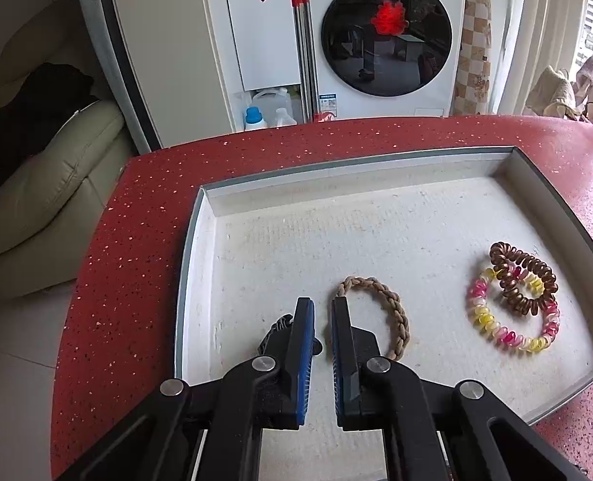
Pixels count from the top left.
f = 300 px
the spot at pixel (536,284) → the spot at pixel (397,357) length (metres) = 0.116
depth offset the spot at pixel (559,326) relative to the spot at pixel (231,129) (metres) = -0.723
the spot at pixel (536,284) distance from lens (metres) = 0.157
